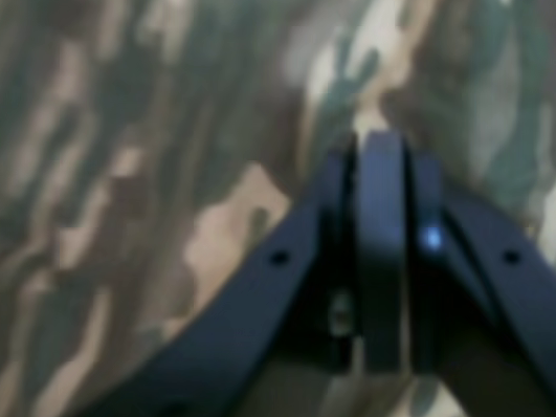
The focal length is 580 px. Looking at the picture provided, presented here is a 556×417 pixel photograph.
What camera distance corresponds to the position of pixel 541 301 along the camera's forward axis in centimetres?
6.8

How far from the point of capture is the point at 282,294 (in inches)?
3.04

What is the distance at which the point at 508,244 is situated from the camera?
0.08 m

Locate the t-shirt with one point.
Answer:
(91, 88)

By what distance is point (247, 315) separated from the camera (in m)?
0.07
